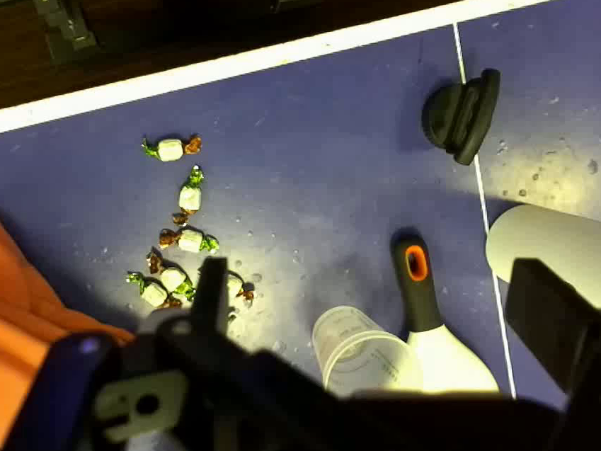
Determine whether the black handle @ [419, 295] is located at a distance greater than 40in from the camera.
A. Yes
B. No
B
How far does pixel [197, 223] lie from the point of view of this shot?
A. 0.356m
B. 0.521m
B
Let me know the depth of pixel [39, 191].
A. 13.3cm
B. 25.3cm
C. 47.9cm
C
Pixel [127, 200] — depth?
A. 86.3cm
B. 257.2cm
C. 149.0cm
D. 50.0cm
D
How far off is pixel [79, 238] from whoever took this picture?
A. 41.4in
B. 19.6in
B
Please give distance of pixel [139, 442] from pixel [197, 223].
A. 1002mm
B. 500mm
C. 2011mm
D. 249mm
D
